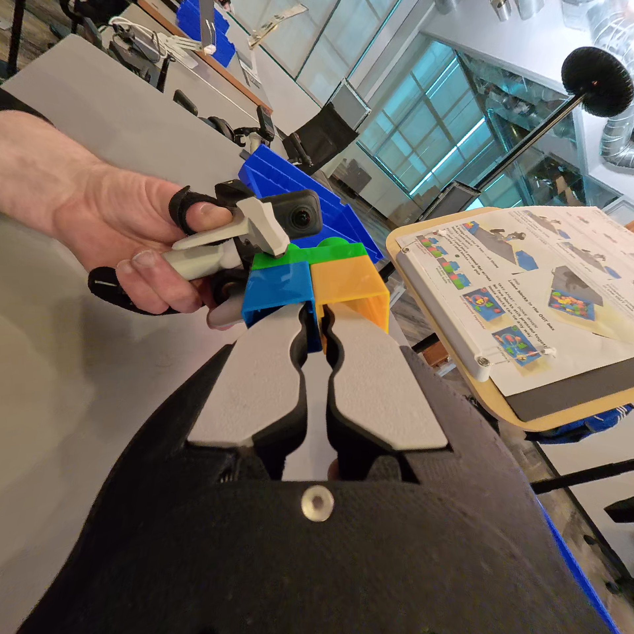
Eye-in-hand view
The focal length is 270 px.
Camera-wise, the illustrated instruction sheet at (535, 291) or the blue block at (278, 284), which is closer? the blue block
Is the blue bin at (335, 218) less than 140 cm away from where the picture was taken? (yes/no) yes
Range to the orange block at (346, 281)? approx. 12.4 cm
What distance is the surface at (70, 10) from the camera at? approx. 152.7 cm
